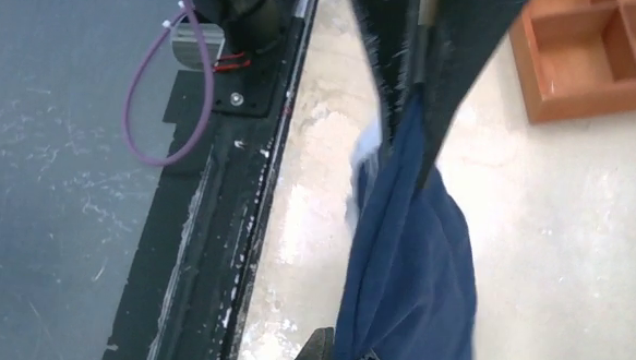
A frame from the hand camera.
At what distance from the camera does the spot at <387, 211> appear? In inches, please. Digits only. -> 4.8
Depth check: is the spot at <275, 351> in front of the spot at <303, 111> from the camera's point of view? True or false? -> True.
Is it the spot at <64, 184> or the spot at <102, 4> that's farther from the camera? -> spot at <102, 4>
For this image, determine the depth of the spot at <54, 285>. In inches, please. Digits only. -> 18.9
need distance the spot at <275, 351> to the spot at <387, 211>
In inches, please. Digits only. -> 13.4
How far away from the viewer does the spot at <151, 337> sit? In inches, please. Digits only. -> 17.4
